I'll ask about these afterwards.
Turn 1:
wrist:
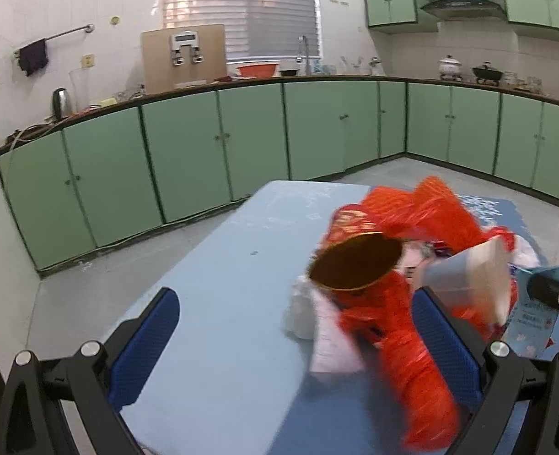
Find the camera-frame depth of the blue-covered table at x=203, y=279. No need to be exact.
362 mm from the camera.
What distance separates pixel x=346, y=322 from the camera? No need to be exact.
Approximately 229 mm.
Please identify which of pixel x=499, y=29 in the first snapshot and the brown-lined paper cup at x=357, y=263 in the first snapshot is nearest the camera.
The brown-lined paper cup at x=357, y=263 in the first snapshot is closest.
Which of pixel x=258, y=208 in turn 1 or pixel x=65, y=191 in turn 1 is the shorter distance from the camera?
It's pixel x=258, y=208 in turn 1.
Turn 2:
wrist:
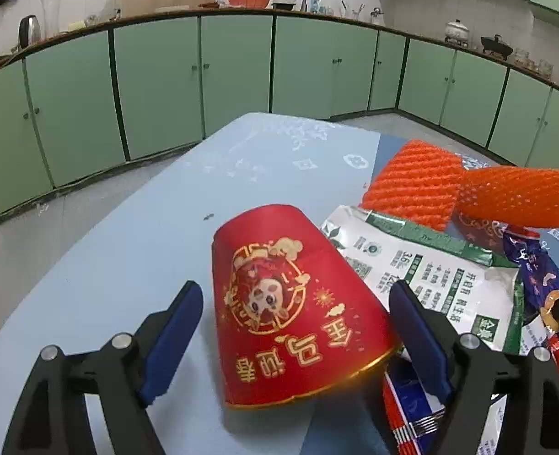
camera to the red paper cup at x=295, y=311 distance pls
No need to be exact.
Roughly 109 mm from the viewpoint.
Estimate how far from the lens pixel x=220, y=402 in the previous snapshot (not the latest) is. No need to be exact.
Pixel x=220, y=402 in the previous snapshot (not the latest) sits about 205 mm away.
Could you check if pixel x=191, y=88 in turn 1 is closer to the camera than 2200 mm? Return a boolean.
true
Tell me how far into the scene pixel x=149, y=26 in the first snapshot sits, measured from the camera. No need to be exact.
Pixel x=149, y=26 in the first snapshot sits about 1405 mm away.
